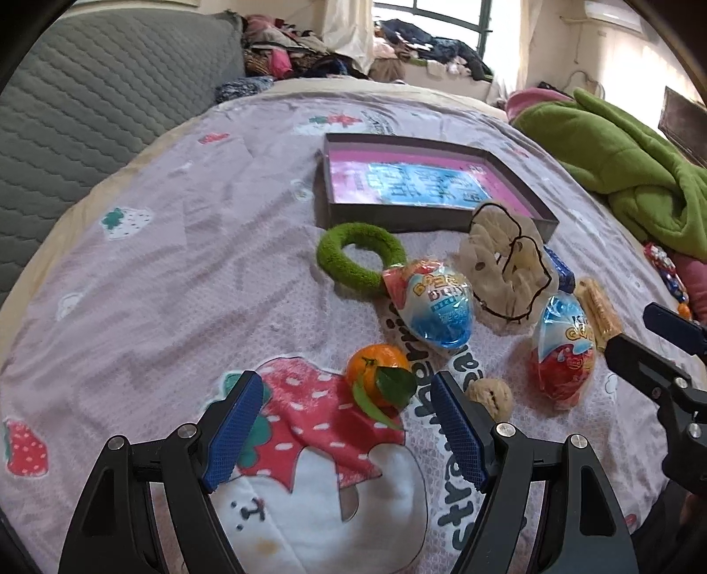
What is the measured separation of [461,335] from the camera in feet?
0.52

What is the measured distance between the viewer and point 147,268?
206 millimetres

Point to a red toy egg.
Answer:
(566,353)

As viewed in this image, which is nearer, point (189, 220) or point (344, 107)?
point (189, 220)

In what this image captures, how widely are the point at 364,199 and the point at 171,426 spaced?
0.946 ft

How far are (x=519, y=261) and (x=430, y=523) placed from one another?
20.3 cm

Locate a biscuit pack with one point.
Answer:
(601,309)

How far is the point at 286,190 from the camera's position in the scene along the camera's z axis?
11.62 inches

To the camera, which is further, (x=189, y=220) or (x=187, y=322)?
(x=189, y=220)

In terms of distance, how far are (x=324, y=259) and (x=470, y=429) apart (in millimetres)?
163

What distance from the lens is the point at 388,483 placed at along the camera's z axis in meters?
0.12

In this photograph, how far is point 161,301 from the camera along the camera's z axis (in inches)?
7.25

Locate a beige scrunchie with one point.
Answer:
[508, 265]

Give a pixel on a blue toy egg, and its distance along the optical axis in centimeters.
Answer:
(433, 305), 15.7 centimeters

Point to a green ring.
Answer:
(354, 261)

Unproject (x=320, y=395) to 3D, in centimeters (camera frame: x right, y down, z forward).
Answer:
(-1.7, 5.5, 15.6)

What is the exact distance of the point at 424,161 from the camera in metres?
0.39

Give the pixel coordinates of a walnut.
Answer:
(491,398)

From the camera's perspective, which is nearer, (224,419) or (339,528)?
(224,419)

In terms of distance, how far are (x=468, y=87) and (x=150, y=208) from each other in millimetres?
3103

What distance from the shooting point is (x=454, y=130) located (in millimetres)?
536

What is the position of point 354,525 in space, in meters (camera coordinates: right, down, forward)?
(0.003, 0.116, 0.108)

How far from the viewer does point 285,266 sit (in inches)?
8.62
